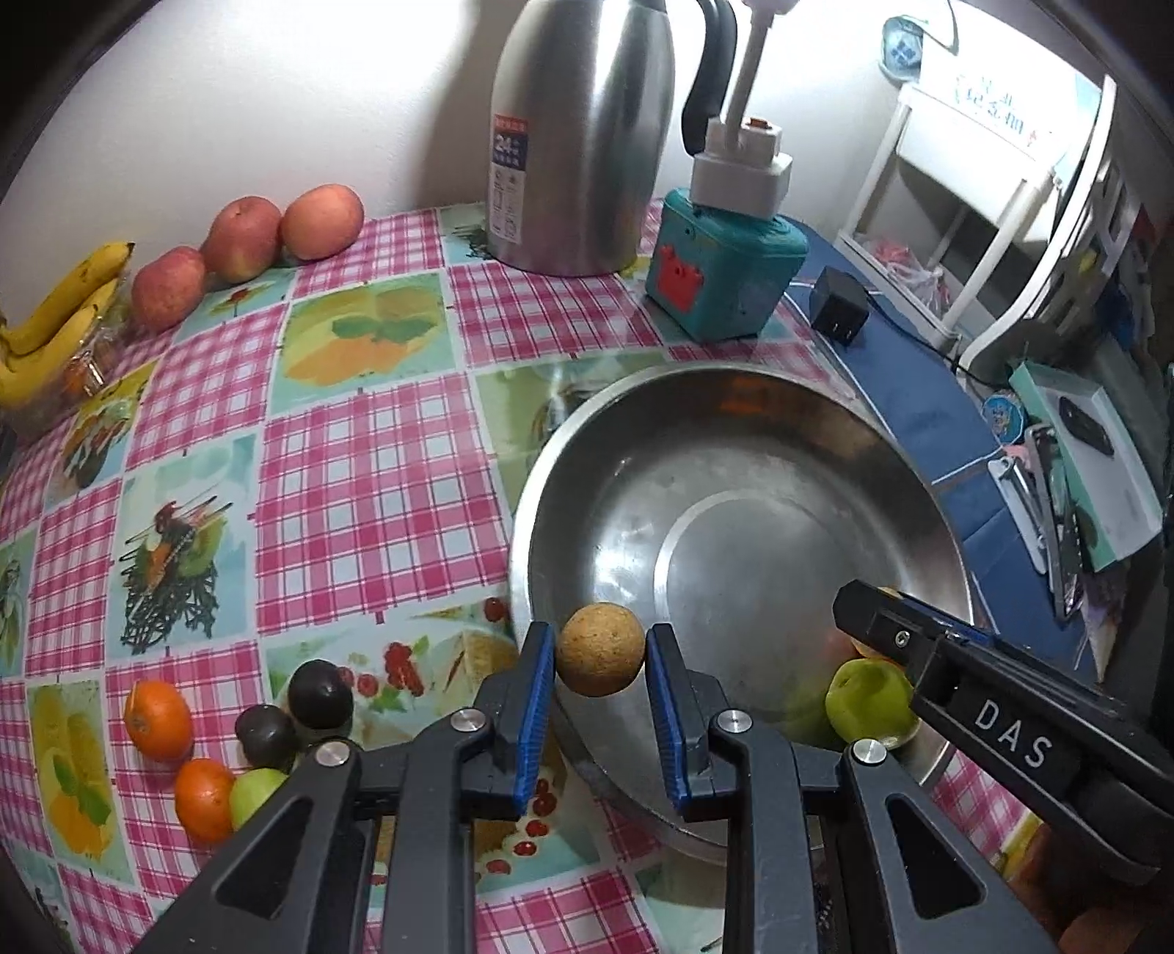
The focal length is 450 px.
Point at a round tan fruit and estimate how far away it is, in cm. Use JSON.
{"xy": [600, 648], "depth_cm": 10.5}
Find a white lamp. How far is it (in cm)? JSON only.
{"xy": [741, 183], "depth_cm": 17.8}
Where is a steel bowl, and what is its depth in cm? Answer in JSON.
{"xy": [734, 412], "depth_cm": 22.2}
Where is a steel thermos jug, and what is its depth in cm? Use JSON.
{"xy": [580, 140], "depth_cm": 20.4}
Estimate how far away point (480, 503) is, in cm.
19.4
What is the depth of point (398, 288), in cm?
25.8
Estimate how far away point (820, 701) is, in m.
0.17
